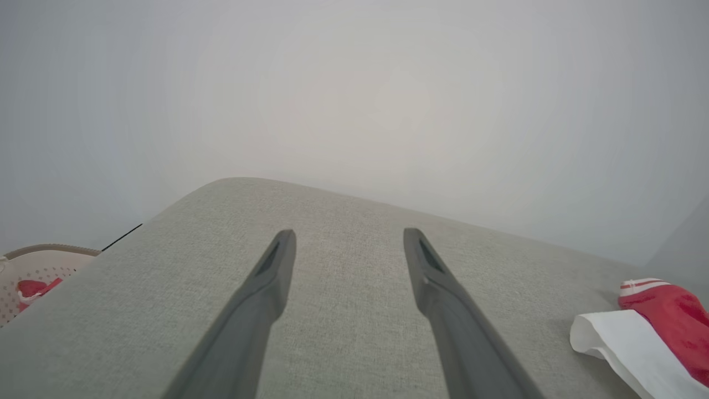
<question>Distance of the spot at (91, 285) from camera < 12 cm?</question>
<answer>No</answer>
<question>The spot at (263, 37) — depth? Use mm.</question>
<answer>487 mm</answer>
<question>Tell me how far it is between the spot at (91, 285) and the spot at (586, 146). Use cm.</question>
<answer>78.6 cm</answer>
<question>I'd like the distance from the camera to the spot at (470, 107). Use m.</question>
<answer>0.516 m</answer>
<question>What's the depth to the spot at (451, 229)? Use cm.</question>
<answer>39.2 cm</answer>
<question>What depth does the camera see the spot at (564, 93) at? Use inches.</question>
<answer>19.3 in</answer>
